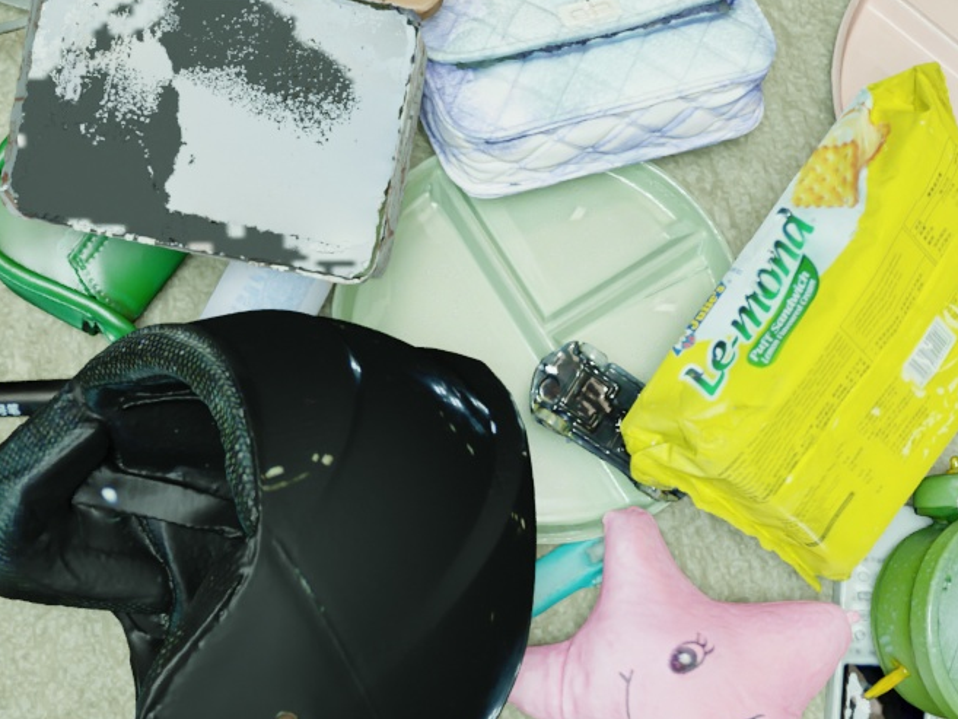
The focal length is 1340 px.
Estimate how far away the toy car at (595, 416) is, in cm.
69.8
